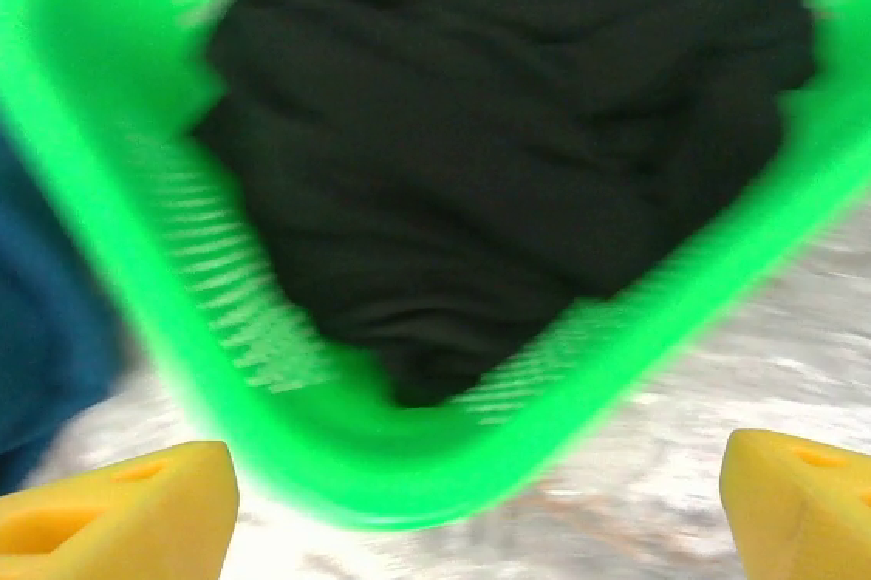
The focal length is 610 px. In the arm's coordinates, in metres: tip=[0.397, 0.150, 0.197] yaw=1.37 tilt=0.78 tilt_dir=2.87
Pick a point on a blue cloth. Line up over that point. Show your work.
Blue cloth: pixel (44, 319)
Spot straight below the gripper: (455, 455)
Offset right in the picture ≈ -0.164 m
Offset up in the picture ≈ 0.052 m
Picture right, in the arm's axes = (cos(yaw), sin(yaw)) = (cos(1.37), sin(1.37)) = (0.199, 0.980)
Picture up, in the arm's axes = (-sin(yaw), cos(yaw)) = (-0.980, 0.199)
Move = offset right × picture right + offset up × picture up = -0.164 × (0.199, 0.980) + 0.052 × (-0.980, 0.199) = (-0.084, -0.150) m
Goal = tip + move = (0.397, 0.150) + (-0.084, -0.150) = (0.313, 0.000) m
Distance to move = √((-0.084)² + (-0.150)²) = 0.172 m
Lined up to begin with (within 0.02 m)? 0.172 ≥ 0.02, so no
